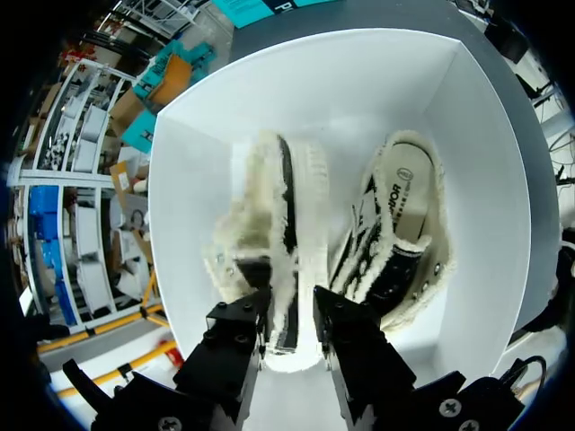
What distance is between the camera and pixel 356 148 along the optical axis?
0.21m

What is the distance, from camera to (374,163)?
0.568ft

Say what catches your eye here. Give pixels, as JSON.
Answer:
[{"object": "white box", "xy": [485, 180]}]

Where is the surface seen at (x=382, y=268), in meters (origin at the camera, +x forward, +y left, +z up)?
(0.132, -0.068, -0.036)

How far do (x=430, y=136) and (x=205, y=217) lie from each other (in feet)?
0.99

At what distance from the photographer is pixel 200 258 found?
20.1 centimetres

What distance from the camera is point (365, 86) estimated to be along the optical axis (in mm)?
144

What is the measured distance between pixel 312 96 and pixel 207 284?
243 mm

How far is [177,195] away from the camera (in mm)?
174

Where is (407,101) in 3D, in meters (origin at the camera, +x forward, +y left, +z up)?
(0.158, -0.132, 0.139)

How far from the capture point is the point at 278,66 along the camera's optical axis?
0.12 m

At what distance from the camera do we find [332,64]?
0.12 meters

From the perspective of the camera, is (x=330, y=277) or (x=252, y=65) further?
(x=330, y=277)

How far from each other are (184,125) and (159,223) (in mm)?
117

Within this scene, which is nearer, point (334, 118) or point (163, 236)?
point (163, 236)

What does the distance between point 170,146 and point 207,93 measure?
0.07 meters

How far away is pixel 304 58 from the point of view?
109mm

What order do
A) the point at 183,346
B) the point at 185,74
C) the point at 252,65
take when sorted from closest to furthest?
the point at 252,65 < the point at 183,346 < the point at 185,74
